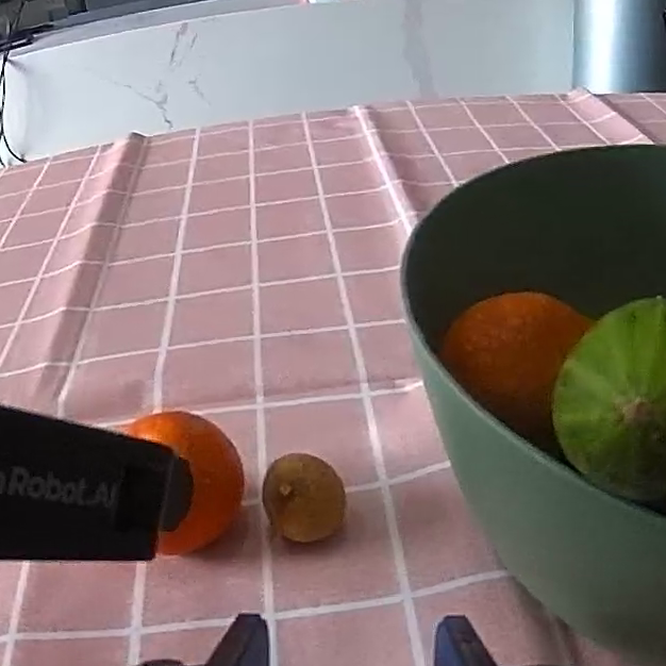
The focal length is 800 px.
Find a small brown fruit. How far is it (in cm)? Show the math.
Position in the image: (303, 498)
Opposite edges: (303, 453), (303, 543)
Size in pixels = 543 − 453 = 90 px
Actual size ≈ 2.5 cm
Depth = focal length × actual size ÷ size in pixels = 800 × 2.5 ÷ 90 = 22.2 cm
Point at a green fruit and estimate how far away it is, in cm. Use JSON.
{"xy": [646, 406], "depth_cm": 10.4}
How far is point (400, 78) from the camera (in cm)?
157.8
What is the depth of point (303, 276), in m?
0.355
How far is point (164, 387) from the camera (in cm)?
29.3
